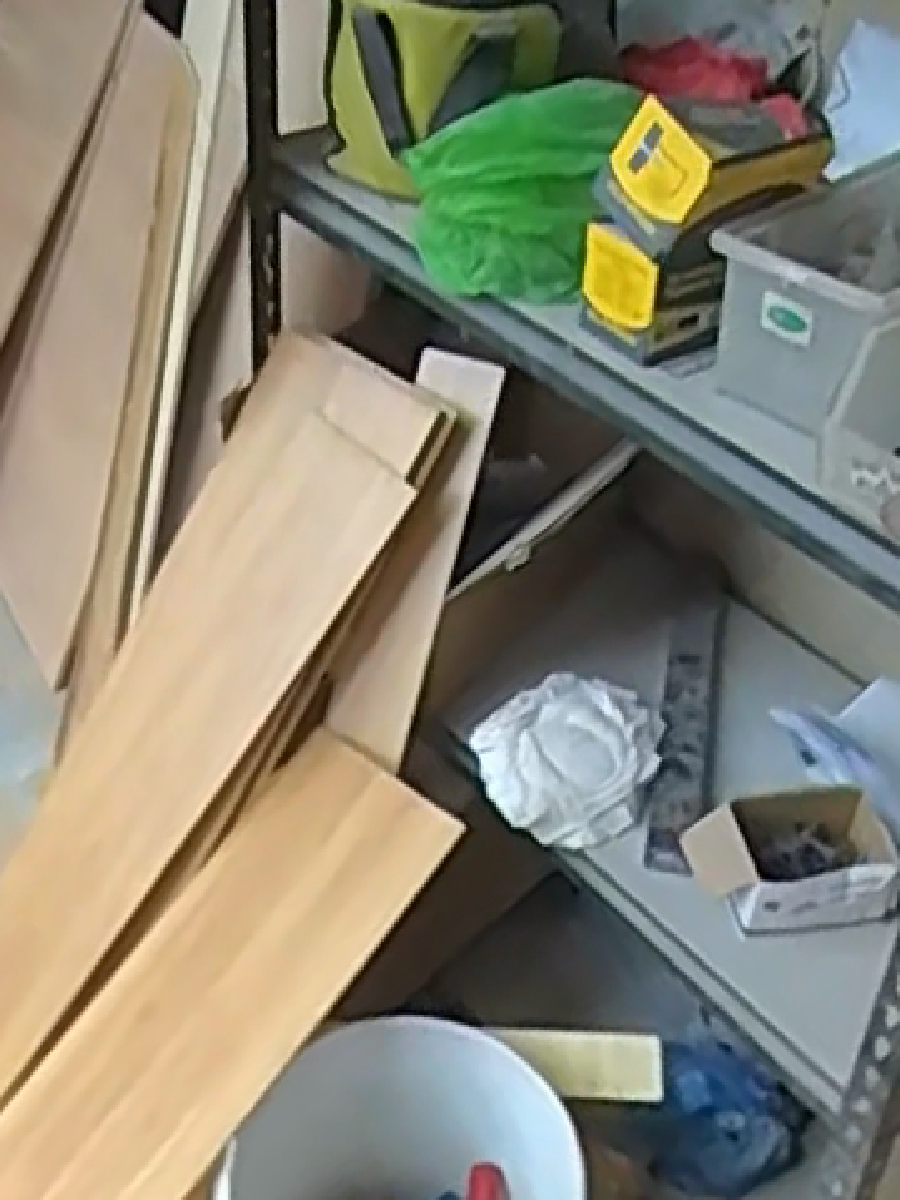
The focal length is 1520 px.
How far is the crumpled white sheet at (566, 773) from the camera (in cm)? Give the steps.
Edge pixels: (467, 743), (660, 743)
Real span: about 18.5 cm
Span in pixels = 660 - 467 = 193 px
Depth = focal length * real span / span in pixels = 1520 * 18.5 / 193 = 145.7 cm
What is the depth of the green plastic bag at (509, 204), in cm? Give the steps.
Edge pixels: (405, 160), (609, 160)
Real span: about 16.7 cm
Span in pixels = 609 - 405 = 204 px
Depth = focal length * real span / span in pixels = 1520 * 16.7 / 204 = 124.4 cm
